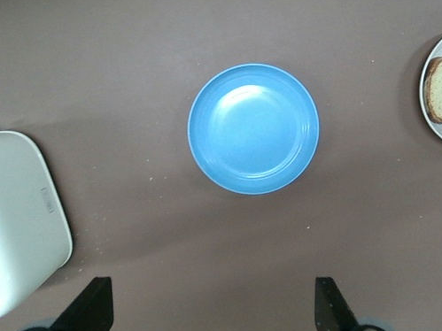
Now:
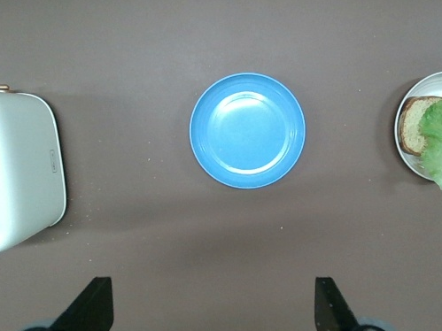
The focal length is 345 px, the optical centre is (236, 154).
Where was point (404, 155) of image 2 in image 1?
[434, 126]
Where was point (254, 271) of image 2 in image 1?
[286, 277]
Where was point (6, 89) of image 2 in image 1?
out of view
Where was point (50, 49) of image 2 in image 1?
[19, 76]
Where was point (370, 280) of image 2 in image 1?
[414, 267]
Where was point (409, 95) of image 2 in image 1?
[432, 56]
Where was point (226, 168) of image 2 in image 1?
[236, 174]
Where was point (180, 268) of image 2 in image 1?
[206, 287]
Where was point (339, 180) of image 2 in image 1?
[365, 166]
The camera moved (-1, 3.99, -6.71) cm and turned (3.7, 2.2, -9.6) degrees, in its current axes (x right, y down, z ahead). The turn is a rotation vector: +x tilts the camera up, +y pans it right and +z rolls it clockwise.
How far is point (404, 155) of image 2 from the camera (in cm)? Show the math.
Same point in image 1: (434, 126)
Lens distortion: small
With the camera's turn undone = (434, 126) rotated by (-3.7, -2.2, 9.6) degrees = (417, 180)
Shift in y = 180 - 155 = 25 px
Pixels from centre = 180 - 154 = 26 px
Depth = (focal length · move down - pixels from centre · move ahead) / shift = (345 · 3.99 - 26 · (-6.71)) / 25 = (1376.55 - (-174.46)) / 25 = 1551.01 / 25 = 62.0 cm
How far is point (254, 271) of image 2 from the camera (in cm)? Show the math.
Same point in image 1: (286, 277)
Lens distortion: small
With the camera's turn undone = (286, 277) rotated by (-3.7, -2.2, 9.6) degrees = (250, 308)
Shift in y = 308 - 271 = 37 px
Pixels from centre = 308 - 154 = 154 px
Depth = (focal length · move down - pixels from centre · move ahead) / shift = (345 · 3.99 - 154 · (-6.71)) / 37 = (1376.55 - (-1033.34)) / 37 = 2409.89 / 37 = 65.1 cm
